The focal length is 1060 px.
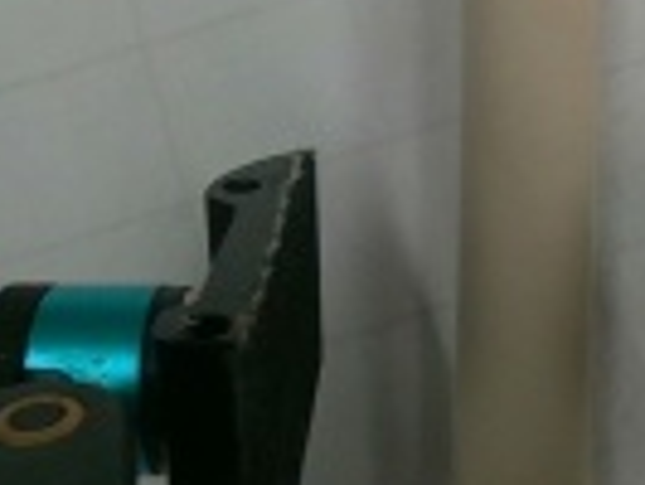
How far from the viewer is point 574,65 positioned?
0.379 ft

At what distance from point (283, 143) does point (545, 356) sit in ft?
0.128

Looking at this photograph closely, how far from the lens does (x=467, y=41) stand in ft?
0.388

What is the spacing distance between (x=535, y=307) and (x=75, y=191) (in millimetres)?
53

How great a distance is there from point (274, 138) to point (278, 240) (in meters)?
0.038

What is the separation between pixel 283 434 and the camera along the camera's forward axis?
3.29 inches

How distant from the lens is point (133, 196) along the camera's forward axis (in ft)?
0.394

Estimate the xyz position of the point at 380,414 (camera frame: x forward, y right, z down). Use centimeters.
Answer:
(11.4, 0.6, 1.8)

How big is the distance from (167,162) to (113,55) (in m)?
0.014

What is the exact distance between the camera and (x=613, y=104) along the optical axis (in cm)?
11.6

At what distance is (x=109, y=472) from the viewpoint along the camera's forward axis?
64mm

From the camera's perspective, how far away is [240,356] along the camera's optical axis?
0.231 feet

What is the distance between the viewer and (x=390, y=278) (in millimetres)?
116

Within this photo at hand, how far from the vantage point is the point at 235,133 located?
12.0cm

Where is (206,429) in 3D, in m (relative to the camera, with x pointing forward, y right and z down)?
(0.071, -0.008, 0.012)

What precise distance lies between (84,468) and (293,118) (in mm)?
63

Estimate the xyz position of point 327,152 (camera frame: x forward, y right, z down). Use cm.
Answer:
(11.8, 0.1, -1.0)

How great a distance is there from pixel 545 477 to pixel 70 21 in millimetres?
74
